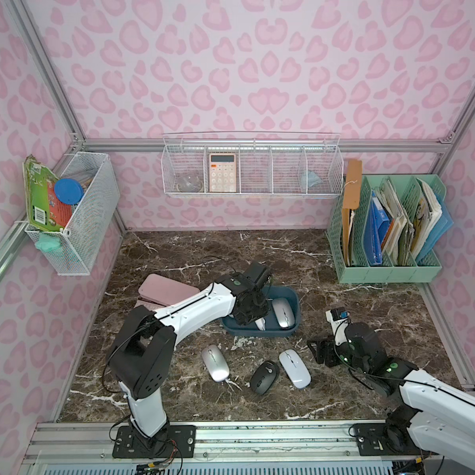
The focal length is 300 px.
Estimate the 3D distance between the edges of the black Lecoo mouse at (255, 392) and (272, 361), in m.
0.094
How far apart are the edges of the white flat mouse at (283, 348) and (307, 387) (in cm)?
12.3
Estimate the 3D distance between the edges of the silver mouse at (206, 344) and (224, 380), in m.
0.116
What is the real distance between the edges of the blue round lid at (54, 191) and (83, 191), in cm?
7.7
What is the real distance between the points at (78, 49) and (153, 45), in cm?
19.7
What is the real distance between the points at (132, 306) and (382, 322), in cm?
82.8
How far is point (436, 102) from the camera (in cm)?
88.7
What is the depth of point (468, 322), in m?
0.942
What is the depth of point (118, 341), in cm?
49.5
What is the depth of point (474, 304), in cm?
91.6
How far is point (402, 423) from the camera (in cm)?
64.1
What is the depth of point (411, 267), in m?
1.014
